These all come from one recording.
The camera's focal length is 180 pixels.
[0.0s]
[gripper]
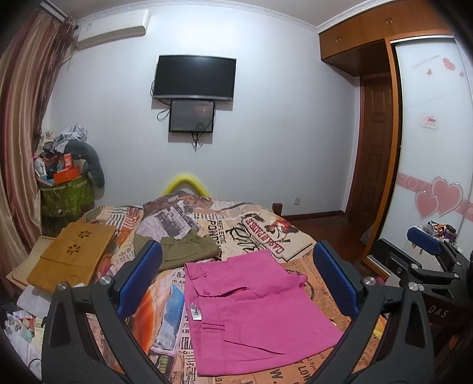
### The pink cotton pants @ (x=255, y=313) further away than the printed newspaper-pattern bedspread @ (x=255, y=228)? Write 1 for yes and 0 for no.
0

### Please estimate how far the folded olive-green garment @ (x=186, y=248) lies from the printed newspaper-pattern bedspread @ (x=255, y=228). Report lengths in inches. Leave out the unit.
13.0

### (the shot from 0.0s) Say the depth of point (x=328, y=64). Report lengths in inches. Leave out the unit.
65.4

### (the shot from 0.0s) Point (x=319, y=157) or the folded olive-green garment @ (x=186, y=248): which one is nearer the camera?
folded olive-green garment @ (x=186, y=248)

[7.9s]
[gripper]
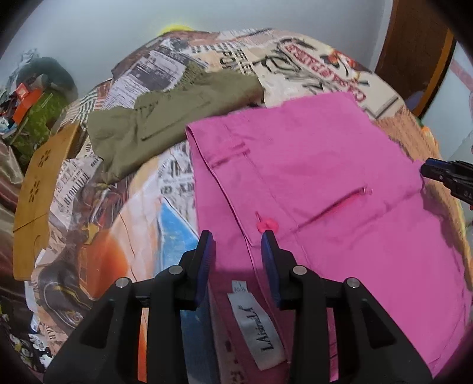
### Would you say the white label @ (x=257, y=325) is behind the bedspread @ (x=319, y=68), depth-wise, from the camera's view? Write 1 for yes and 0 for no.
0

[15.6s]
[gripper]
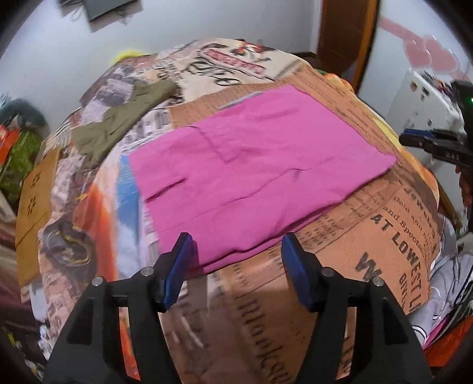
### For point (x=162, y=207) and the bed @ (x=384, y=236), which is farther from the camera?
point (x=162, y=207)

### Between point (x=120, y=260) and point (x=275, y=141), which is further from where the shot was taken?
point (x=275, y=141)

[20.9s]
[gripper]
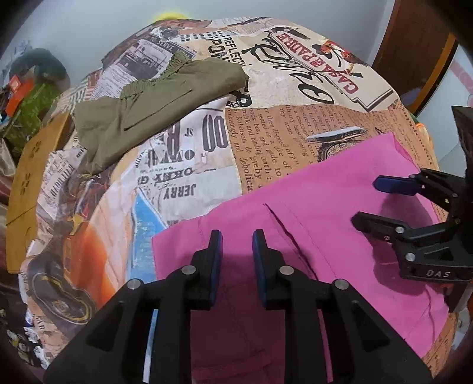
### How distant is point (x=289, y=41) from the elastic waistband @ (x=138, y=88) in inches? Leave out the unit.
14.8

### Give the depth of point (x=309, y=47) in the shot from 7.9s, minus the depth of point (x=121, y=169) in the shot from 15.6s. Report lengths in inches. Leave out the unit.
4.0

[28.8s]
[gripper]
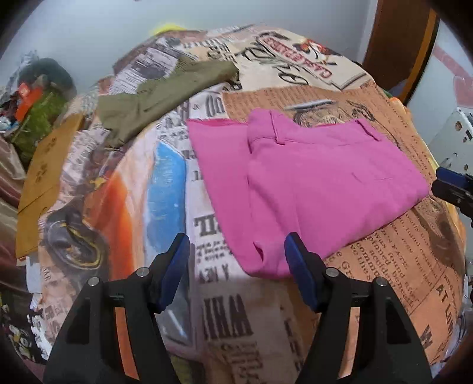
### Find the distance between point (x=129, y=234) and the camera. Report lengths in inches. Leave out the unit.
7.2

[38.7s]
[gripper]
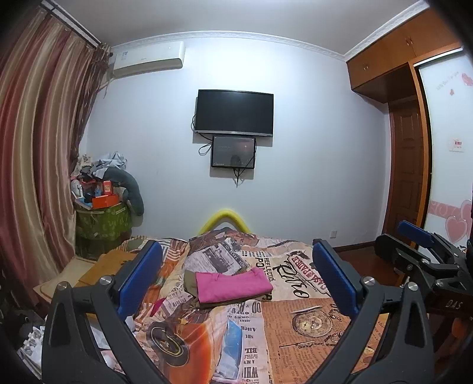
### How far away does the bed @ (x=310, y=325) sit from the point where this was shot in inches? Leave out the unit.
16.0

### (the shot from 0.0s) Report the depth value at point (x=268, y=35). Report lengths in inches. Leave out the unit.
55.7

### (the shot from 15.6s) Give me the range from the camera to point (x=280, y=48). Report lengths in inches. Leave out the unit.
61.8

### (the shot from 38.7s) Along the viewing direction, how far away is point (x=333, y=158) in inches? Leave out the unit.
70.4

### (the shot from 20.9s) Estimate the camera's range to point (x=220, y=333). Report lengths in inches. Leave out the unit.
3.3

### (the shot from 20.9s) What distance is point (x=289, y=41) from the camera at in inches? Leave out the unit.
13.2

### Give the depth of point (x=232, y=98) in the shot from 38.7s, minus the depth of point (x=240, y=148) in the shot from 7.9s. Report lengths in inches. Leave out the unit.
53.8

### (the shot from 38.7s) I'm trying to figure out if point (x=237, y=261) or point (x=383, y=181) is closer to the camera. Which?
point (x=237, y=261)

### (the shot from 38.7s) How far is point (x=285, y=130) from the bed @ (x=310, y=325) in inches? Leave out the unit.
65.5

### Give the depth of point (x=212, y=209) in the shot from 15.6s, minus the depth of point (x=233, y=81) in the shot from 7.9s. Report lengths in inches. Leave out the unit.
-3.6

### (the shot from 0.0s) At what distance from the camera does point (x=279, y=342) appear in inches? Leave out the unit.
10.0

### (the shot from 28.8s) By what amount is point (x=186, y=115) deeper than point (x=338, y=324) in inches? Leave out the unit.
8.8

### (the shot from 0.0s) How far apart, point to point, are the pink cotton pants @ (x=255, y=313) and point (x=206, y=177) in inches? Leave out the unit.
58.8

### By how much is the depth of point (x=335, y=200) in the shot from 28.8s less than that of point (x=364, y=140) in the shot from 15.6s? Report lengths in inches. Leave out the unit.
3.6

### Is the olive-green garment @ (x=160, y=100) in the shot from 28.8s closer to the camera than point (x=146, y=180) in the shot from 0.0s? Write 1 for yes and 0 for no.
1

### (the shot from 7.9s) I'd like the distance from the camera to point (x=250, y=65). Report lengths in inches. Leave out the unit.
14.6

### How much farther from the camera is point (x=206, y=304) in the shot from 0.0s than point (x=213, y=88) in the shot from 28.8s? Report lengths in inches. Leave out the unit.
2.6

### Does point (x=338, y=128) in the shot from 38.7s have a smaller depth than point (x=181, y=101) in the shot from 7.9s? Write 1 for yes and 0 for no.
0

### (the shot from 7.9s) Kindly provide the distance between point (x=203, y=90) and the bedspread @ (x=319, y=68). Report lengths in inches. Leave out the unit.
11.8

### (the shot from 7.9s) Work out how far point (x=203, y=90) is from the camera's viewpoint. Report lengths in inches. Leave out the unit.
10.5

